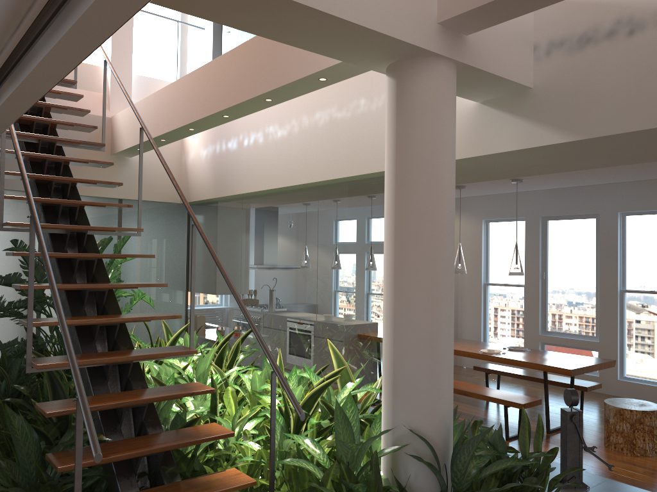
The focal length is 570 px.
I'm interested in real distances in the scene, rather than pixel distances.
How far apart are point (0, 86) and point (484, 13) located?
6.50ft

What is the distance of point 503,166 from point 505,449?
66.2 inches

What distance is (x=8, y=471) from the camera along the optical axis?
2486mm

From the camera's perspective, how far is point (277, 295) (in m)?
5.01

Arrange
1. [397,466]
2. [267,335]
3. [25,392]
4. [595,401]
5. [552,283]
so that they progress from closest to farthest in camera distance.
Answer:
[397,466] < [25,392] < [267,335] < [595,401] < [552,283]

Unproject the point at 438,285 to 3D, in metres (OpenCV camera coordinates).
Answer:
(0.49, 0.17, 2.51)

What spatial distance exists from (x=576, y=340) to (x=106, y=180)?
6.18m

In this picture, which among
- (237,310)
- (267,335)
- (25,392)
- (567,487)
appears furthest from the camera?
(237,310)

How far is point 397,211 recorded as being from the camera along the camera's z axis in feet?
8.37

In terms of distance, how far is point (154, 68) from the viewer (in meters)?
7.56

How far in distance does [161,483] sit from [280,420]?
0.75 m

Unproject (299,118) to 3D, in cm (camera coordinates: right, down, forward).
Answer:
(-23, -102, 457)

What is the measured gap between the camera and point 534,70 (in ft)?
9.69

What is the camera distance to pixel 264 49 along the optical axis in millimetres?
3580

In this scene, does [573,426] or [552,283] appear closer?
[573,426]

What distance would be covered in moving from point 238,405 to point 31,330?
1.83 meters

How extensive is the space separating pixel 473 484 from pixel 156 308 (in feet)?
14.4

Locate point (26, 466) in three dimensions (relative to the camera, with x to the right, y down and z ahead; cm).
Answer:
(-129, 94, 243)

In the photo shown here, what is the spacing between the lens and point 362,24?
2.20m

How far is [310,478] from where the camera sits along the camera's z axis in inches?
98.8

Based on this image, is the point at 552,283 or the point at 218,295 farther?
the point at 552,283

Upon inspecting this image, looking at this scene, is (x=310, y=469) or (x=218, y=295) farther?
(x=218, y=295)

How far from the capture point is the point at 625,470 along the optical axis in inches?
181
